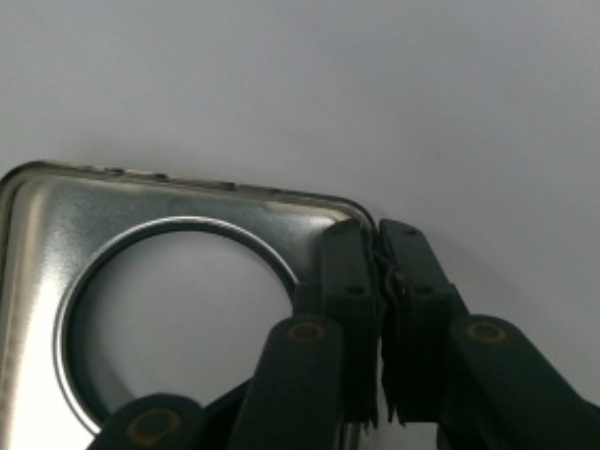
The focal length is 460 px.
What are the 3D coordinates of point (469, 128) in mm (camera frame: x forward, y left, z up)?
(110, -42, 24)

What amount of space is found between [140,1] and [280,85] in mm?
39

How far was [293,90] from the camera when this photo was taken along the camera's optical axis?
11.2 centimetres

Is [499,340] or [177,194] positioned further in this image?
[177,194]

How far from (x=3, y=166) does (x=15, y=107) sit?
0.014 m

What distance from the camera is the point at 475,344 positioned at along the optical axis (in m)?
0.063

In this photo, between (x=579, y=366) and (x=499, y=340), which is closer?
(x=499, y=340)

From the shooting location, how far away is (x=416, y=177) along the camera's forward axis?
11.0 centimetres

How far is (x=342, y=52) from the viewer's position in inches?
4.40

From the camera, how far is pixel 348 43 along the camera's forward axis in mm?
112

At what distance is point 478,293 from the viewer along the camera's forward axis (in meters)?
0.109

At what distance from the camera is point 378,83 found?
4.38 inches

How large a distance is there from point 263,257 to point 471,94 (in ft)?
0.211

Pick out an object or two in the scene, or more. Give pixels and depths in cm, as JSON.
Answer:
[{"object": "phone case", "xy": [30, 325], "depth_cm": 9.7}]

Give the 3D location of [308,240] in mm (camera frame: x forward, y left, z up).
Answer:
(93, -2, -3)

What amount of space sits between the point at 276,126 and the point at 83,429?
7.7 cm

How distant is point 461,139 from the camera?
11.0 centimetres
